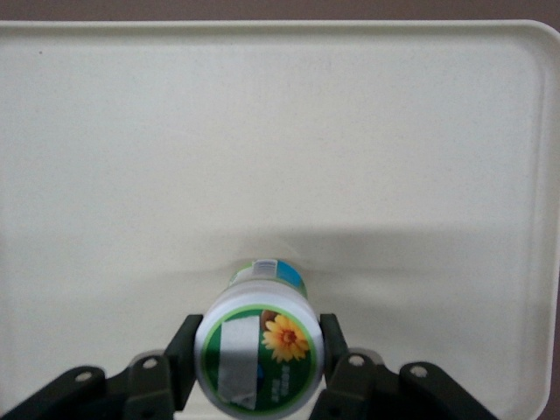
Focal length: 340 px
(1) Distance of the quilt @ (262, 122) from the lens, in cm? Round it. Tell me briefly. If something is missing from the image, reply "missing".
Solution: missing
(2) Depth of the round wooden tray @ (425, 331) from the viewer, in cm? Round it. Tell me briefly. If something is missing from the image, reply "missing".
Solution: missing
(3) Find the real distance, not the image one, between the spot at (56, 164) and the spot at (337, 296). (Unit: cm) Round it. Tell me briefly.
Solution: It comes to 20 cm.
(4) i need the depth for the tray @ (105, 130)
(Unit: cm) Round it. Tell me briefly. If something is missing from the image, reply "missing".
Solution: 21 cm or so.
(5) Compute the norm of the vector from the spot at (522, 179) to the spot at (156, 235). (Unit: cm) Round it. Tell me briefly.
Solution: That's roughly 24 cm.
